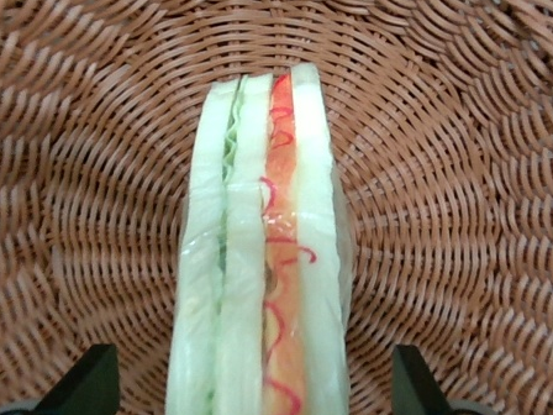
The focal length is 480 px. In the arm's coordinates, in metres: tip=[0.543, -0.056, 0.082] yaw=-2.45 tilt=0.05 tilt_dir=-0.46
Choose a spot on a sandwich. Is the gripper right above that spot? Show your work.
Sandwich: pixel (261, 306)
Where the gripper would land: (259, 353)
Error right in the picture ≈ 0.003 m
Error up in the picture ≈ 0.026 m
Picture right, in the arm's axes = (cos(yaw), sin(yaw)) = (cos(-2.45), sin(-2.45)) = (-0.770, -0.638)
Picture up, in the arm's axes = (-sin(yaw), cos(yaw)) = (0.638, -0.770)
Move = error right * picture right + error up * picture up = 0.003 * (-0.770, -0.638) + 0.026 * (0.638, -0.770) = (0.014, -0.022) m
New position = tip + move = (0.543, -0.056) + (0.014, -0.022) = (0.557, -0.078) m
Distance to move = sqrt(0.014^2 + (-0.022)^2) = 0.026 m
Lined up (within 0.02 m)? 0.026 >= 0.02, so no
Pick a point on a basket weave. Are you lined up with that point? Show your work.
Basket weave: pixel (489, 182)
Where the gripper would land: (259, 353)
Error right in the picture ≈ 0.102 m
Error up in the picture ≈ 0.053 m
Picture right, in the arm's axes = (cos(yaw), sin(yaw)) = (cos(-2.45), sin(-2.45)) = (-0.770, -0.638)
Picture up, in the arm's axes = (-sin(yaw), cos(yaw)) = (0.638, -0.770)
Move = error right * picture right + error up * picture up = 0.102 * (-0.770, -0.638) + 0.053 * (0.638, -0.770) = (-0.045, -0.106) m
New position = tip + move = (0.543, -0.056) + (-0.045, -0.106) = (0.498, -0.162) m
Distance to move = sqrt((-0.045)^2 + (-0.106)^2) = 0.115 m
Lined up (within 0.02 m)? 0.115 >= 0.02, so no
